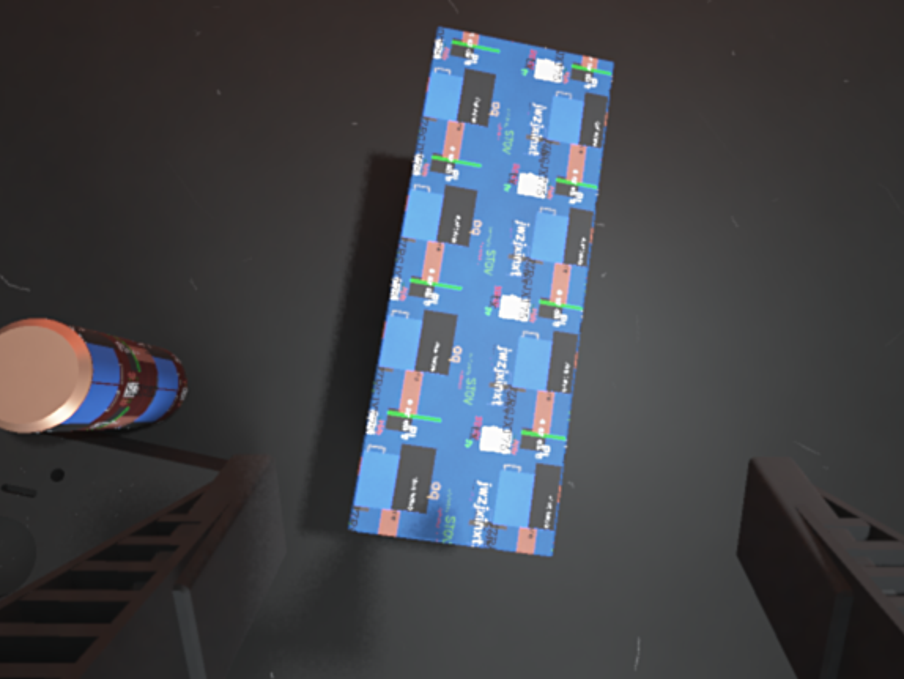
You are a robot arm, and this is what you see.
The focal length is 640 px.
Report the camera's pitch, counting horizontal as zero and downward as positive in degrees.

About 83°

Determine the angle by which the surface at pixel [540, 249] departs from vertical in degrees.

About 90°

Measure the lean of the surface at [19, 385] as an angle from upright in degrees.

About 90°

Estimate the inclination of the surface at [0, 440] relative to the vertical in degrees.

About 90°

